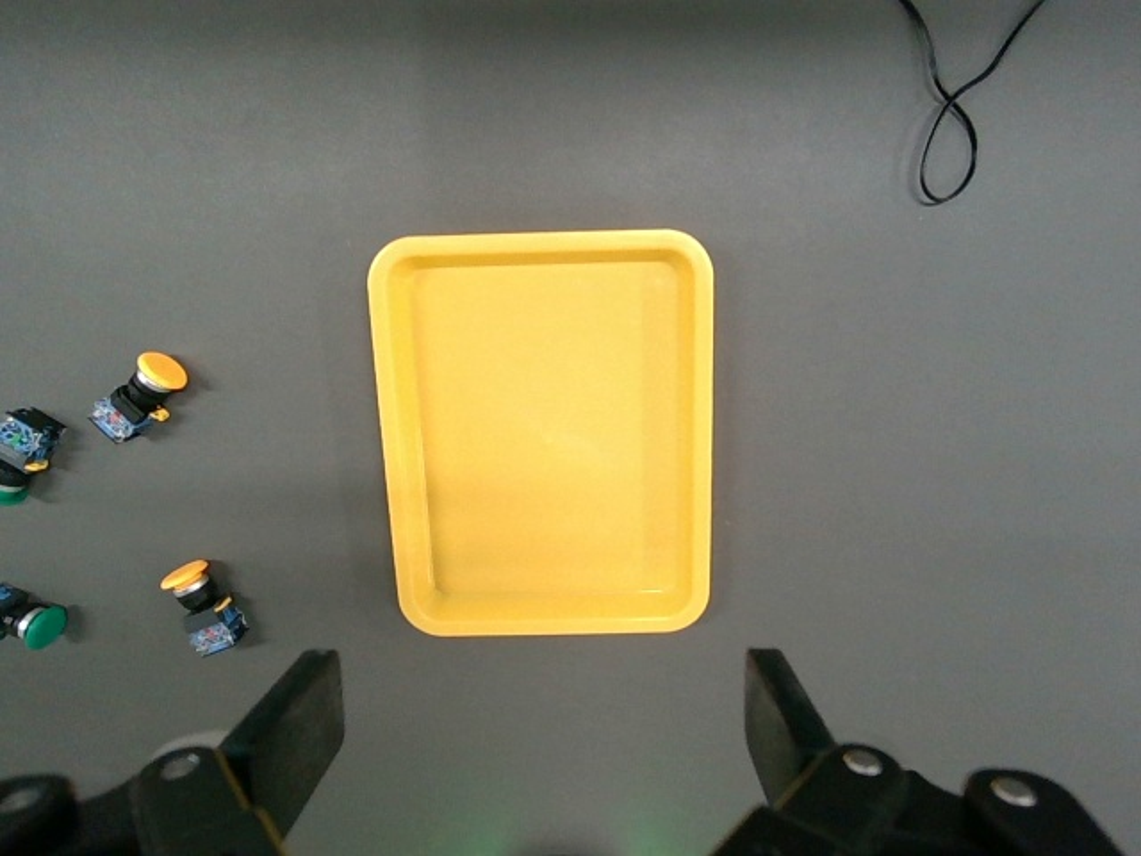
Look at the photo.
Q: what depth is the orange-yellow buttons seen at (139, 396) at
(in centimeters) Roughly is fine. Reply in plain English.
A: Approximately 56cm.
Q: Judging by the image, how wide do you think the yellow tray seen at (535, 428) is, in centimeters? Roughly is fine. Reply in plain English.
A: I'd estimate 27cm.
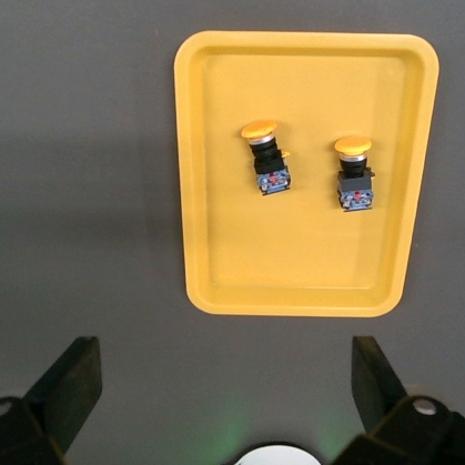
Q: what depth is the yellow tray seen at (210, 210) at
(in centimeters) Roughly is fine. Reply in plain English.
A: Approximately 52cm.
